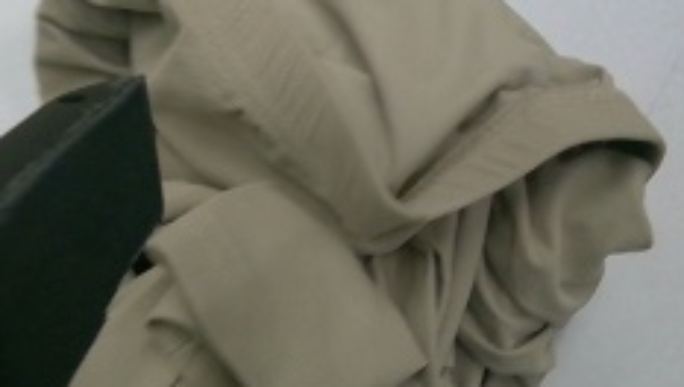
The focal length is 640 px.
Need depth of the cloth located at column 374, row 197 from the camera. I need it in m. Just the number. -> 0.166
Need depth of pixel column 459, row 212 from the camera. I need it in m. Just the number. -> 0.182
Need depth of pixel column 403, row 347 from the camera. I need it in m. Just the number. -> 0.172
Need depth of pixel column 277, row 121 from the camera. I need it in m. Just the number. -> 0.184
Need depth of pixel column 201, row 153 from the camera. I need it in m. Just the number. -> 0.206
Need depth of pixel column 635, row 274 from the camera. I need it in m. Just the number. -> 0.253
